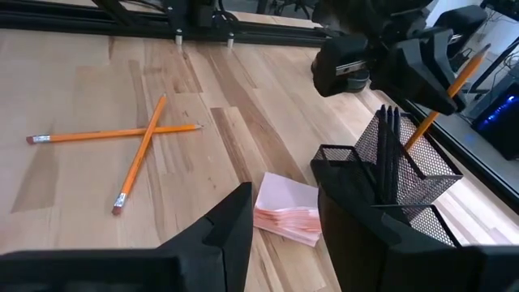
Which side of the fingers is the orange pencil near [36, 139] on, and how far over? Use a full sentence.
Measured sideways from the fingers, the position of the orange pencil near [36, 139] is 10 inches to the left.

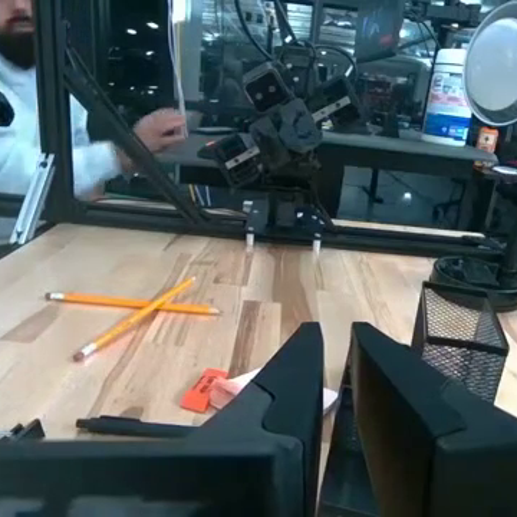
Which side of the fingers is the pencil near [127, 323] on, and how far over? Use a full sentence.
Measured sideways from the fingers, the position of the pencil near [127, 323] is 7 inches to the left.

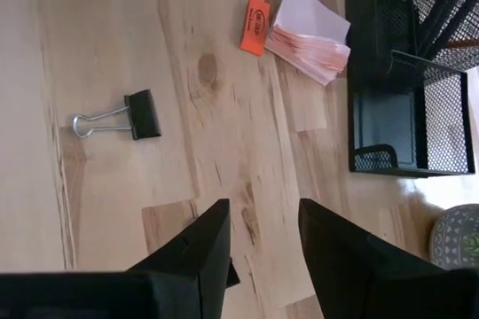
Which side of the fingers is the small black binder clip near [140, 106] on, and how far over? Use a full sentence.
Measured sideways from the fingers, the position of the small black binder clip near [140, 106] is 3 inches to the left.

